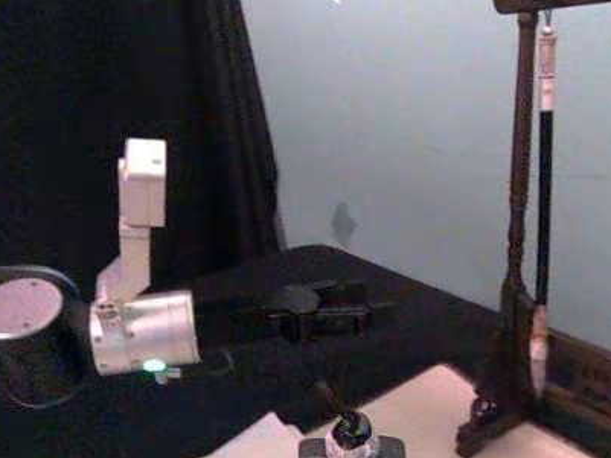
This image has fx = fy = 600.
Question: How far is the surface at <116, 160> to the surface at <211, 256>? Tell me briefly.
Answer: Looks like 9.5 in.

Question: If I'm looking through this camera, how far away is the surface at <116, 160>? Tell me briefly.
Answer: It's 37.9 in away.

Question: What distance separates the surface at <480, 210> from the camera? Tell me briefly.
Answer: It's 27.3 in away.

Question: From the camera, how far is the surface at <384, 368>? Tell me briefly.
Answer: Maybe 24.1 in.

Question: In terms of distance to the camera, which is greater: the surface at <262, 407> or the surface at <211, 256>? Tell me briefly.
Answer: The surface at <211, 256>.

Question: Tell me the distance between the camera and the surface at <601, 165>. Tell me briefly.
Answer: The depth is 21.6 in.

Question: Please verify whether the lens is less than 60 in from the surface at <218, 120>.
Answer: Yes

